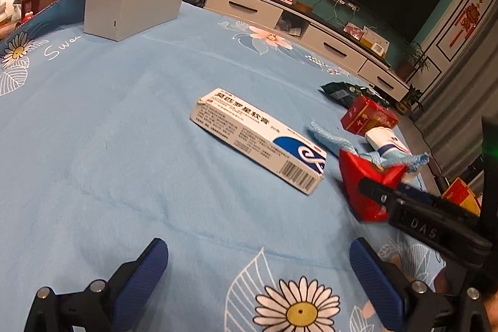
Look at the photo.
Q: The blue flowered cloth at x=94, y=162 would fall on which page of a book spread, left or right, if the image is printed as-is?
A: left
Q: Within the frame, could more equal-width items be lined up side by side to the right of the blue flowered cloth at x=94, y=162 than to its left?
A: yes
